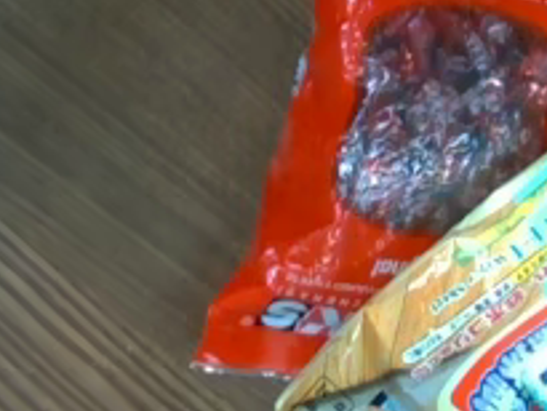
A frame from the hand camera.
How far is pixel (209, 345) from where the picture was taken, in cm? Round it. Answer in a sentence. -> Pixel (209, 345) sits about 31 centimeters away.
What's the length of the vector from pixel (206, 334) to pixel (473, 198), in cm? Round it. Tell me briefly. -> roughly 10 centimeters
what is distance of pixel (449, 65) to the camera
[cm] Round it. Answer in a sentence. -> I'd estimate 27 centimeters.
